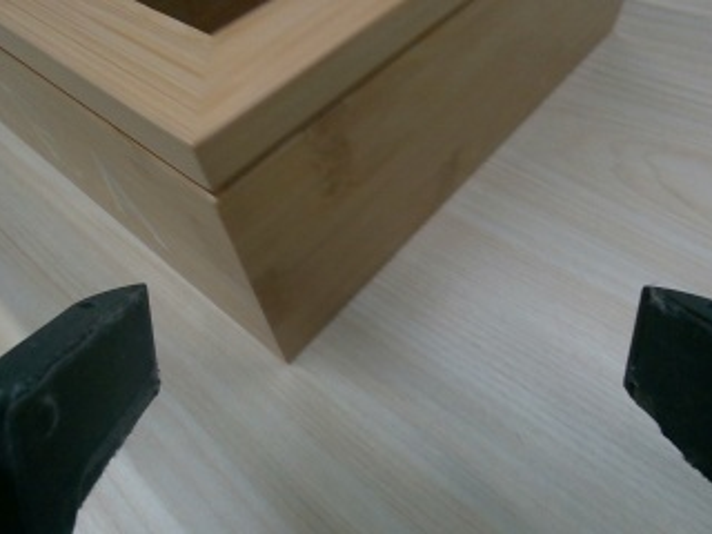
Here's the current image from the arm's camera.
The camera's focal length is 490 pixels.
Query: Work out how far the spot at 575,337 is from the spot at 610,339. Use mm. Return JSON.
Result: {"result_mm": 10}
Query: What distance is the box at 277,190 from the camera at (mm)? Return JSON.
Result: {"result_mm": 102}
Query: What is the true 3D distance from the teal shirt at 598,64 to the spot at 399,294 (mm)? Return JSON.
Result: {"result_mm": null}
